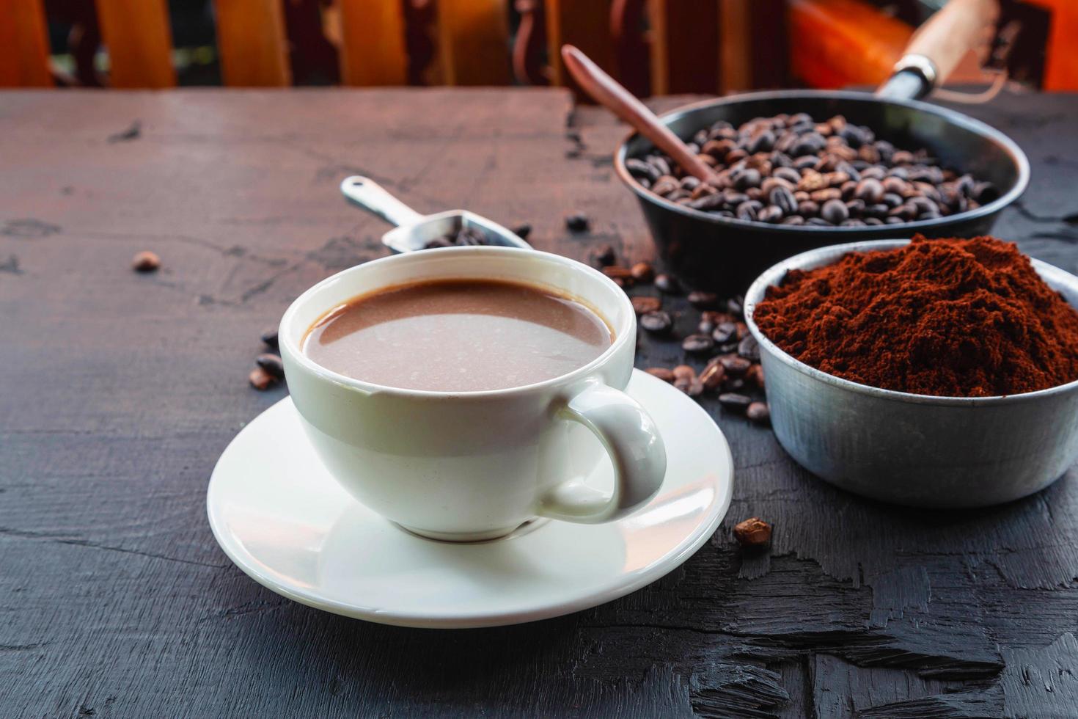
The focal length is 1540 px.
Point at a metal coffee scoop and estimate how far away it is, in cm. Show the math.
Position in the image: (421, 224)
Edge pixels: (341, 190), (530, 248)
Size in pixels = √((530 - 341)² + (248 - 190)²) = 198 px
Actual size ≈ 7.7 cm
Depth = focal length × actual size / size in pixels = 1540 × 7.7 / 198 = 59.9 cm
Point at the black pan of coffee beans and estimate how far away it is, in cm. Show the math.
Position in the image: (815, 178)
Edge pixels: (637, 197), (1025, 158)
Size in pixels = √((1025 - 637)² + (197 - 158)²) = 390 px
Actual size ≈ 15.3 cm
Depth = focal length × actual size / size in pixels = 1540 × 15.3 / 390 = 60.4 cm
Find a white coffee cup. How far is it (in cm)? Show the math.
Position in the image: (479, 428)
Edge pixels: (289, 383), (661, 444)
Size in pixels = √((661 - 289)² + (444 - 383)²) = 377 px
Actual size ≈ 10.5 cm
Depth = focal length × actual size / size in pixels = 1540 × 10.5 / 377 = 42.9 cm
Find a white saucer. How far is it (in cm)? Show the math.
Position in the image: (456, 577)
Edge pixels: (219, 538), (719, 521)
Size in pixels = √((719 - 219)² + (538 - 521)²) = 500 px
Actual size ≈ 14.4 cm
Depth = focal length × actual size / size in pixels = 1540 × 14.4 / 500 = 44.4 cm
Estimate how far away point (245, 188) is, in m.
0.73
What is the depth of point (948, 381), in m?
0.46
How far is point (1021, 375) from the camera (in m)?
0.47
